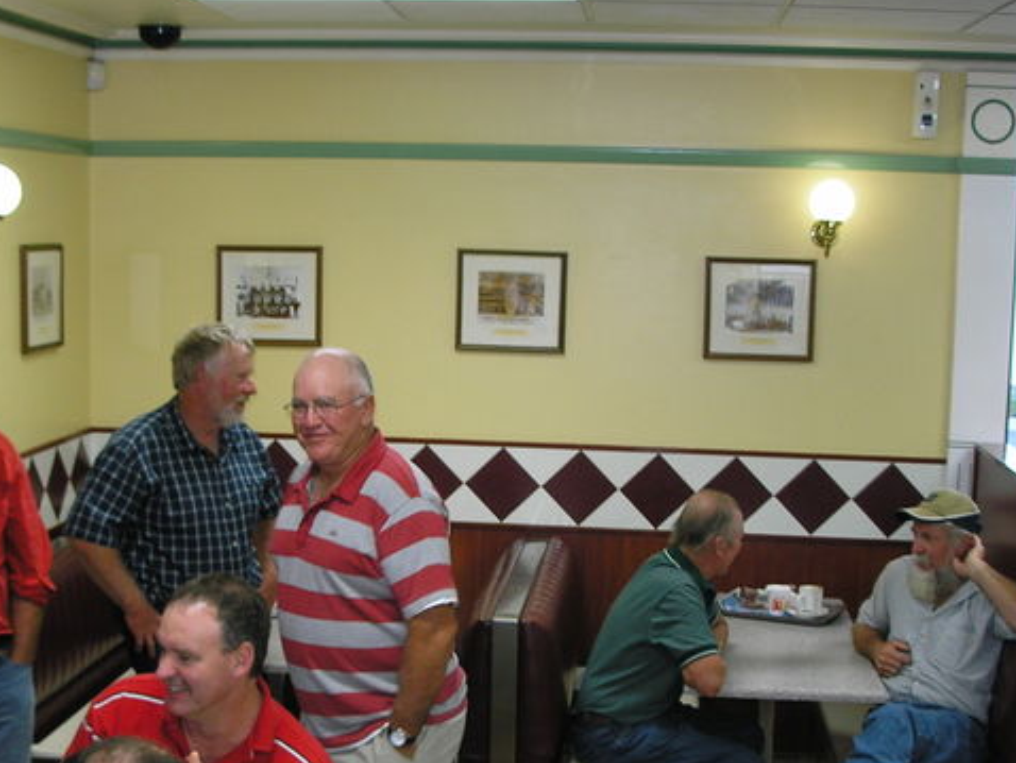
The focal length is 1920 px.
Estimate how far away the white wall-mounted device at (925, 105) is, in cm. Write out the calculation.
Endpoints: (929, 71), (924, 139)
Real size ≈ 25.6 cm
Size in the image = √((929 - 924)² + (139 - 71)²) = 68 px
Distance = focal length × real size / size in the image = 1920 × 25.6 / 68 = 722.8 cm
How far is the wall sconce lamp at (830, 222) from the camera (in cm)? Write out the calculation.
Endpoints: (827, 178), (827, 257)
Real size ≈ 30.3 cm
Size in the image = 257 - 178 = 79 px
Distance = focal length × real size / size in the image = 1920 × 30.3 / 79 = 736.4 cm
